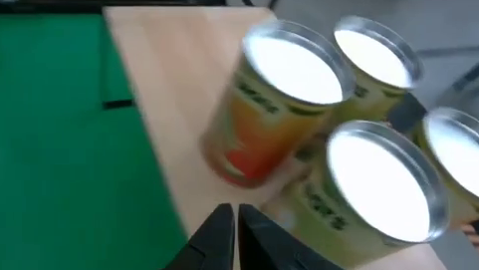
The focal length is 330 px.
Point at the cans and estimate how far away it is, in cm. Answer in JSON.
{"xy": [294, 99], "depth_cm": 17.3}
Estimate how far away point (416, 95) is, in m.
2.197
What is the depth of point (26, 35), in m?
0.446
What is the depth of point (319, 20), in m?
2.371
